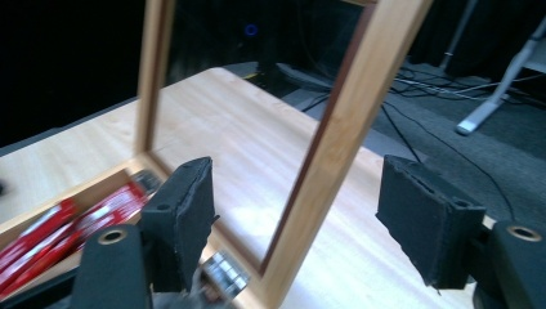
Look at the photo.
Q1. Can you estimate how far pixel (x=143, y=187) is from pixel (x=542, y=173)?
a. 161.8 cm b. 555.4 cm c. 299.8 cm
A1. a.

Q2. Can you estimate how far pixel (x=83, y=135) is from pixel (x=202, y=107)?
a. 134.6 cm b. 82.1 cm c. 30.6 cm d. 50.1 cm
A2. c.

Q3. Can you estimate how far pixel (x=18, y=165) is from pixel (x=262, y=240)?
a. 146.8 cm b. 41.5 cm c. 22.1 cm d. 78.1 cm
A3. b.

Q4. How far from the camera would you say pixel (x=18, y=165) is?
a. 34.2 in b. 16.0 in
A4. b.

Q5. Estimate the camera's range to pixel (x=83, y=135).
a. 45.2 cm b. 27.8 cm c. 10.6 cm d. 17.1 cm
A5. a.

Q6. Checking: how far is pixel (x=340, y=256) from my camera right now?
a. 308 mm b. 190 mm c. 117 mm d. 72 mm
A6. a.

